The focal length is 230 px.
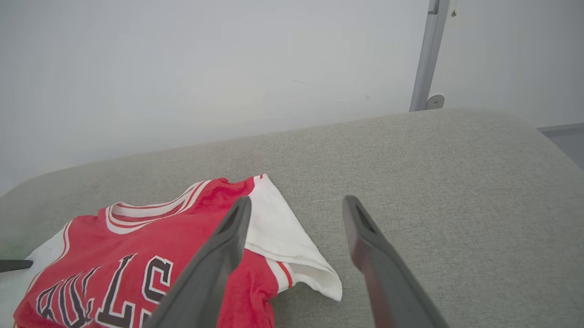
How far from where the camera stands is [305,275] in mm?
202

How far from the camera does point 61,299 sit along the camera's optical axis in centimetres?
18.9

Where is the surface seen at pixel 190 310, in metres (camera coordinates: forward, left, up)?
(0.061, 0.028, -0.040)

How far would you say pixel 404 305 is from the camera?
0.058m

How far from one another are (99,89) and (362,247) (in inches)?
25.70

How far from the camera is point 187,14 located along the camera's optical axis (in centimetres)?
40.2

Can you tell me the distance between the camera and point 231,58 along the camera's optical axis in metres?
0.461

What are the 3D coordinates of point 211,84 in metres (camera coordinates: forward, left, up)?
(0.498, 0.178, 0.176)

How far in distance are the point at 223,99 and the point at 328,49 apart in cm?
25.6

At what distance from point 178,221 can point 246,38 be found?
1.188 feet

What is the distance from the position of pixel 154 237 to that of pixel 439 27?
636 millimetres

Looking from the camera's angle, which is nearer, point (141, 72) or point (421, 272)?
point (421, 272)

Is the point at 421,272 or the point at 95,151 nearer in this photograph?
the point at 421,272

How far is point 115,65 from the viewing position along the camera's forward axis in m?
0.461

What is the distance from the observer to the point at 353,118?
56.5 cm

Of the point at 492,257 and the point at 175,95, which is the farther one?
the point at 175,95

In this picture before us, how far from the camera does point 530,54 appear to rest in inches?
20.23
